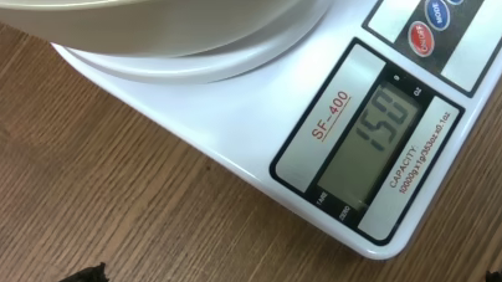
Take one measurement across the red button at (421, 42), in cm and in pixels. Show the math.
True size ≈ 1.5 cm
Edges: (421, 22), (421, 56)
Size in pixels = 56 - 22 = 34 px
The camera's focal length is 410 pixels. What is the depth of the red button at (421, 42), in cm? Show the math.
Depth = focal length * true size / size in pixels = 410 * 1.5 / 34 = 18.1 cm
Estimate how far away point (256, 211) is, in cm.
17.7
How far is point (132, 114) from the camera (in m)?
0.186
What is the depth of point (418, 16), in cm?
17.3
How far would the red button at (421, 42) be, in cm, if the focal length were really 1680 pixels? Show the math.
Depth = focal length * true size / size in pixels = 1680 * 1.5 / 34 = 74.1 cm
